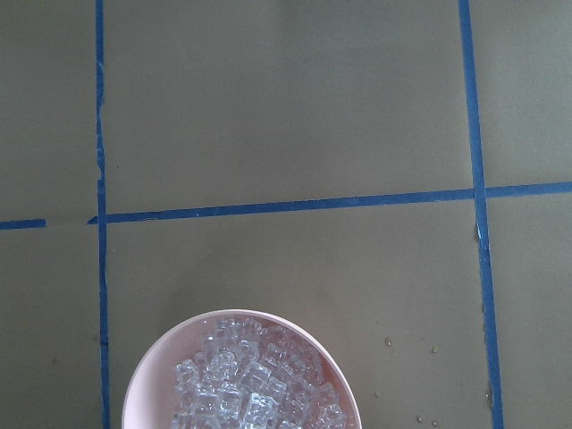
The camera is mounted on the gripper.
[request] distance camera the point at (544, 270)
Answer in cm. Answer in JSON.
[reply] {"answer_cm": 39.2}
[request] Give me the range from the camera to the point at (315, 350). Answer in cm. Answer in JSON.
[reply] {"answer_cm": 38.7}
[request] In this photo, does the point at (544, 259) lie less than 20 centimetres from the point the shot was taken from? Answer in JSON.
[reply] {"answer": false}
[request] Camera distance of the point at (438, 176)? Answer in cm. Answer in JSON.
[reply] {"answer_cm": 41.3}
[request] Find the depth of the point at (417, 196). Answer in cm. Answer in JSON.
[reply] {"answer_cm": 41.5}
